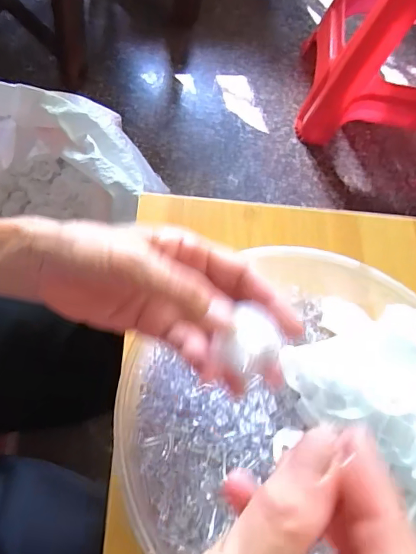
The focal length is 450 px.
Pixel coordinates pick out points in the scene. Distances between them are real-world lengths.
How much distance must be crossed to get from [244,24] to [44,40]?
56.9cm

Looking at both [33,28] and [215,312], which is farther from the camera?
[33,28]

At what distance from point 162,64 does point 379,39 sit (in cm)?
51.0

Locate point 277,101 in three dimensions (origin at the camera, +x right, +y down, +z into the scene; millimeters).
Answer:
(163, -439, 1134)

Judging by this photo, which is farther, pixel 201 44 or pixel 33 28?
pixel 201 44

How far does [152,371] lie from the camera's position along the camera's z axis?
297mm

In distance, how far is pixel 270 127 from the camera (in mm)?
1098

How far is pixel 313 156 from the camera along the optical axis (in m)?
1.107

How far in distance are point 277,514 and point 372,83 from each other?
3.166 ft

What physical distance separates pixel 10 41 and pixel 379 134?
0.931 meters

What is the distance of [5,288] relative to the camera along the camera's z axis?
26.9cm

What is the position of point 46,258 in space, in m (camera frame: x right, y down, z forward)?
(-0.094, -0.011, 0.247)

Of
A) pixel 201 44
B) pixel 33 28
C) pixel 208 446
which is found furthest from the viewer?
pixel 201 44

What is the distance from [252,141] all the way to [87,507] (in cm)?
89.9

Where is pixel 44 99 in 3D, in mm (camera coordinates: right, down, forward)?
(-212, -230, 539)

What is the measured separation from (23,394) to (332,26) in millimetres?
1070

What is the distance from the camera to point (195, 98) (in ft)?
3.632

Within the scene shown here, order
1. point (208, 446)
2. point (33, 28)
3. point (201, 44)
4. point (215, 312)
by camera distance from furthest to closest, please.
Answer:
point (201, 44), point (33, 28), point (208, 446), point (215, 312)

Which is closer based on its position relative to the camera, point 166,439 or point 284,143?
point 166,439

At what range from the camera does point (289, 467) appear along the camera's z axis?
16.0 cm

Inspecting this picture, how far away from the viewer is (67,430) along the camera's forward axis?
0.489 metres

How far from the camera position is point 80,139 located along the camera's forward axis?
0.554 m

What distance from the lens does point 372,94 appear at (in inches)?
37.88
